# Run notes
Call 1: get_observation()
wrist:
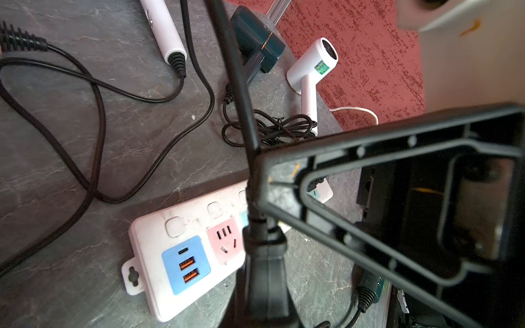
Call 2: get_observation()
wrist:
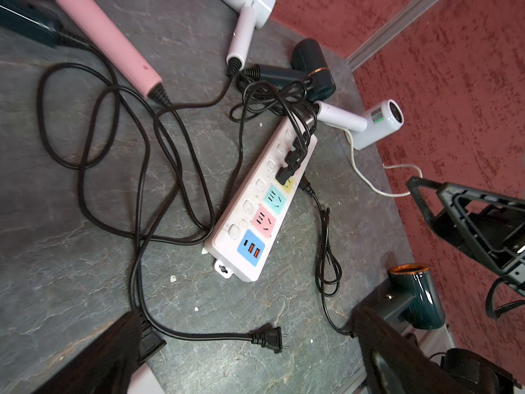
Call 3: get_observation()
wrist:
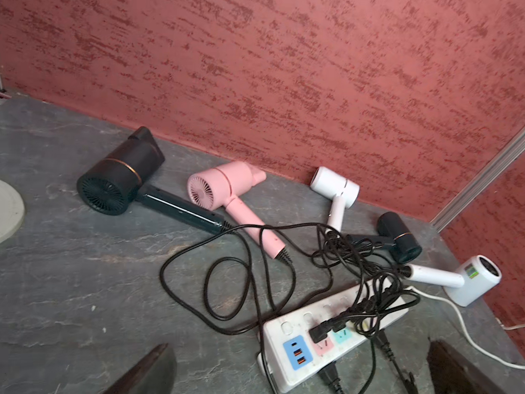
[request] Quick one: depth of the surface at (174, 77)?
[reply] Somewhere near 0.557 meters.
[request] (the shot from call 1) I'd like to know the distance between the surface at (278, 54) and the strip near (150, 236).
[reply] 0.382 meters or so.
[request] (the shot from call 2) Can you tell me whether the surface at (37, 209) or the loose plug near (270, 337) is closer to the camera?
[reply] The surface at (37, 209).
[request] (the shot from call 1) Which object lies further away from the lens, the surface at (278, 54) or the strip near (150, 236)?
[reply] The surface at (278, 54) is more distant.
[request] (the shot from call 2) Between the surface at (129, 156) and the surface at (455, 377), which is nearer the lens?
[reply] The surface at (129, 156) is closest.
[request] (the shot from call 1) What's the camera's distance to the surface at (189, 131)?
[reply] Close to 0.251 meters.
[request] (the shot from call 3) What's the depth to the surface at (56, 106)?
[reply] I'd estimate 0.554 meters.
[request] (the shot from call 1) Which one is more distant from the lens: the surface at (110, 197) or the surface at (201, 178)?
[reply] The surface at (201, 178), by depth.
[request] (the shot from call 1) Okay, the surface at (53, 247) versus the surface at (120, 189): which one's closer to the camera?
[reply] The surface at (53, 247) sits closer.
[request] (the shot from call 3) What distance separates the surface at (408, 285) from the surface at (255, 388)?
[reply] I'd say 0.424 meters.
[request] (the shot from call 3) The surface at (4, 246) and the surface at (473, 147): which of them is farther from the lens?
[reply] The surface at (473, 147) is further.
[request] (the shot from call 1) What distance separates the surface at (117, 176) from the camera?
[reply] 0.183 meters or so.
